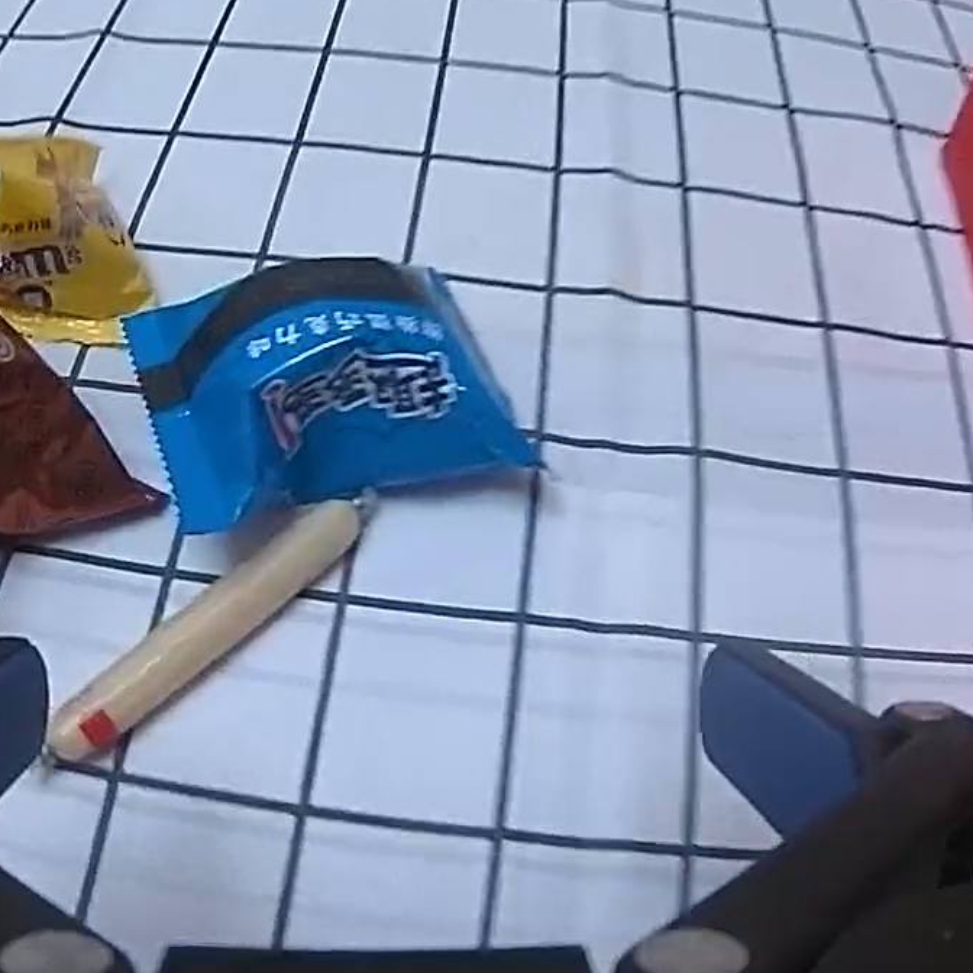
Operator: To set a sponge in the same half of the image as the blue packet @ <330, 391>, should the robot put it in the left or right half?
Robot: Left
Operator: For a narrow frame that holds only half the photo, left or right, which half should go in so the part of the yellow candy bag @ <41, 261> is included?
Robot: Left
